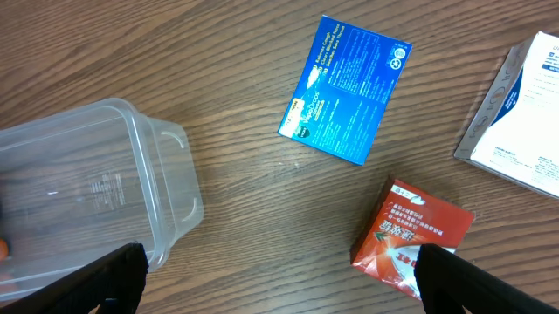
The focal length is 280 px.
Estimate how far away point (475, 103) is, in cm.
25.6
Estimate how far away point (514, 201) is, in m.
0.253
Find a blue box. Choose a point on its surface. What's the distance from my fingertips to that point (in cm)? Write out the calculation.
Where the fingertips would meet: at (276, 259), depth ≈ 9.5 cm
Blue box: at (355, 61), depth ≈ 24.6 cm
Forward = object depth − fingertip depth = 24.6 − 9.5 = 15.1 cm
Right of the fingertips ≈ 6.9 cm
Down from the fingertips ≈ -11.7 cm
Distance = √(forward² + right² + down²) = √(15.1² + 6.9² + (-11.7)²) = 20.3 cm
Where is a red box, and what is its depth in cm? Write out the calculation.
Location: (414, 221)
Edges: (386, 283), (432, 196)
Size in pixels = √((432 − 386)² + (283 − 196)²) = 98 px
Physical size ≈ 8.5 cm
Distance = focal length × physical size ÷ size in pixels = 280 × 8.5 ÷ 98 = 24.3 cm
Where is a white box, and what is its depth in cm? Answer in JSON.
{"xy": [509, 144], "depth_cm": 22.1}
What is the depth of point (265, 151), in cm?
29.2
